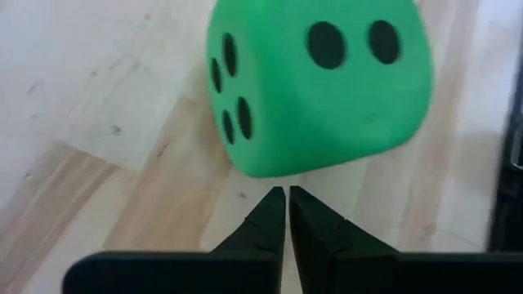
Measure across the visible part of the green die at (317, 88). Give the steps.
True size: about 9.7 cm
Opposite edges: (211, 88), (431, 88)
Size in the image = 431 - 211 = 220 px
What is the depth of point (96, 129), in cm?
13.2
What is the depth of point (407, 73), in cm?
10.1
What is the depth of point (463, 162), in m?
0.225
